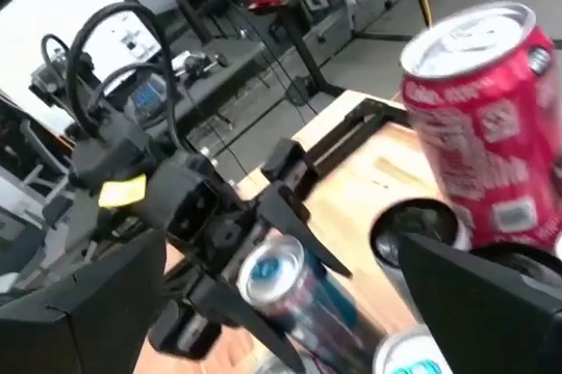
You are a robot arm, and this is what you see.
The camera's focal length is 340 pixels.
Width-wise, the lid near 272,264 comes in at 0.05 metres.
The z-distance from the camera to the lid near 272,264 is 0.22 metres.
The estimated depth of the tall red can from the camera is 0.14 metres.
